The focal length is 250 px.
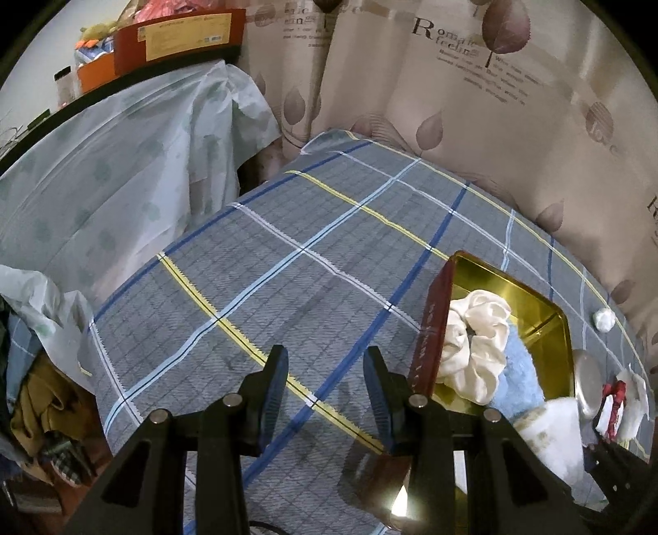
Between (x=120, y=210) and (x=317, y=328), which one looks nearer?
(x=317, y=328)

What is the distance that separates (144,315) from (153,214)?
47.1 cm

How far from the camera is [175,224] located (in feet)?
1.803

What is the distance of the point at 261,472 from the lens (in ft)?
0.433

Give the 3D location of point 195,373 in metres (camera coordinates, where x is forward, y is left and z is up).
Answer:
(0.167, 0.099, -0.069)

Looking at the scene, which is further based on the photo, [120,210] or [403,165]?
[120,210]

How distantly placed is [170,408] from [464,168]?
0.553 m

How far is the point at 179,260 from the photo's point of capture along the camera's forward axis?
0.738 ft

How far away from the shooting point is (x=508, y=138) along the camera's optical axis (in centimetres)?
29.3

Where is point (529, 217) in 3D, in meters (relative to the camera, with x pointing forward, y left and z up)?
(0.349, -0.389, 0.126)

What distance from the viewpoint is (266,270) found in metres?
0.232

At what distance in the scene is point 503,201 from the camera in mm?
376

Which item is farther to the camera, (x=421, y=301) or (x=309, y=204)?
(x=309, y=204)

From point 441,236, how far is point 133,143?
64.9cm

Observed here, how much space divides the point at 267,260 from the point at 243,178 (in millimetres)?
699

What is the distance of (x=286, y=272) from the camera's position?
0.233m

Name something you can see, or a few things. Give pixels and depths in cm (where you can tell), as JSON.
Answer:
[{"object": "scrunchie", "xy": [477, 345], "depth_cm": 16.3}, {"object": "white cloth", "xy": [551, 436]}, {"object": "box", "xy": [534, 304], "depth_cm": 20.9}, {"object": "blue towel", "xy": [518, 382], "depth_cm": 15.5}]

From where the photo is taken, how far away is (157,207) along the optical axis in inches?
20.15
